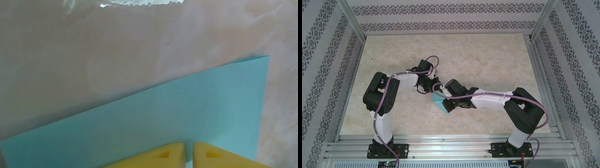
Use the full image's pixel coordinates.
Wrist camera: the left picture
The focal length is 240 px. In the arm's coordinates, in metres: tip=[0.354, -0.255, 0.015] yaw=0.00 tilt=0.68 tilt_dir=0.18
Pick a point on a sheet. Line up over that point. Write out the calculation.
Sheet: at (176, 113)
Going straight down, the gripper lands at: (186, 152)
Error right in the image ≈ -0.005 m
Error up in the image ≈ 0.019 m
Image right, in the arm's axes = (cos(yaw), sin(yaw)) = (cos(0.00), sin(0.00)) = (1.000, 0.000)
Image up, in the arm's axes = (-sin(yaw), cos(yaw)) = (0.000, 1.000)
Move = error right × image right + error up × image up = -0.005 × (1.000, 0.000) + 0.019 × (0.000, 1.000) = (-0.005, 0.019) m
Goal = tip + move = (0.354, -0.255) + (-0.005, 0.019) = (0.349, -0.236) m
Length of the move = √((-0.005)² + 0.019²) = 0.01965 m
Lined up already (within 0.02 m)? 0.01965 < 0.02, so yes
